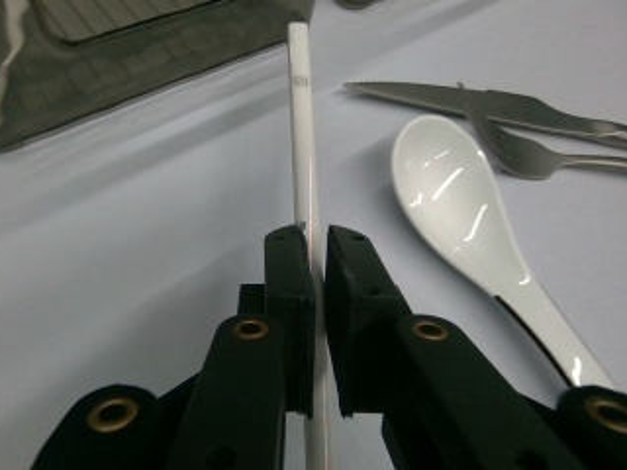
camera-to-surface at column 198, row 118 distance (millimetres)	166
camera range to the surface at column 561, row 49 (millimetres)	243
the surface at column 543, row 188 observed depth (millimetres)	189
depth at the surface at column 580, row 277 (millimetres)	171
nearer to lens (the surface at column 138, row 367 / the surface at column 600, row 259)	surface at column 138, row 367
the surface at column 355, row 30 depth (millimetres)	213
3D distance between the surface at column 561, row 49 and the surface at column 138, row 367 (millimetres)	262
